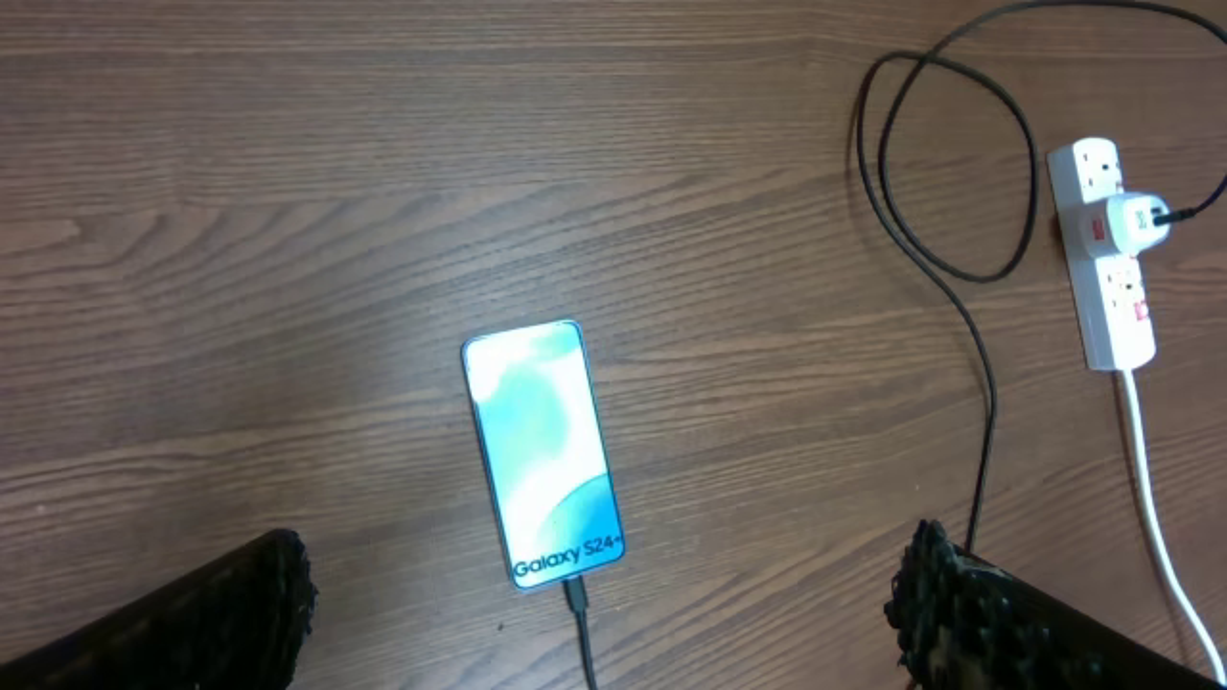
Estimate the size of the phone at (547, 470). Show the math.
Actual size ≈ 15.7 cm
Endpoints: (519, 330), (569, 576)
Size in the image = √((569 − 519)² + (576 − 330)²) = 251 px
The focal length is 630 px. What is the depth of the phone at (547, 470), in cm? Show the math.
Distance = focal length × actual size / size in the image = 630 × 15.7 / 251 = 39.4 cm
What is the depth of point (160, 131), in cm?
33.9
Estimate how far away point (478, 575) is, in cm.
38.1
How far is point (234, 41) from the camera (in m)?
0.353
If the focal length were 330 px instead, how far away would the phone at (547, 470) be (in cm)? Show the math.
Distance = focal length × actual size / size in the image = 330 × 15.7 / 251 = 20.6 cm
